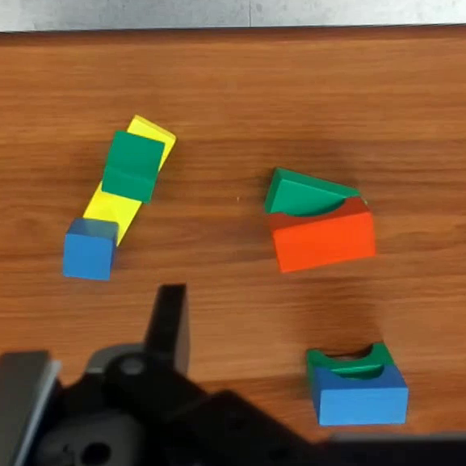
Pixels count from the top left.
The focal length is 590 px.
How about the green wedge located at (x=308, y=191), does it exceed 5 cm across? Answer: No
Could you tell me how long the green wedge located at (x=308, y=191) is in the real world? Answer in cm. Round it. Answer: Based on the photo, the length of the green wedge located at (x=308, y=191) is estimated at 5 cm.
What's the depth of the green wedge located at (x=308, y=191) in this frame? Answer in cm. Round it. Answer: Measured from the camera, the green wedge located at (x=308, y=191) is 38 cm away.
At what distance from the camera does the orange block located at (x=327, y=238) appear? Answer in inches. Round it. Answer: The depth of the orange block located at (x=327, y=238) is 15 in.
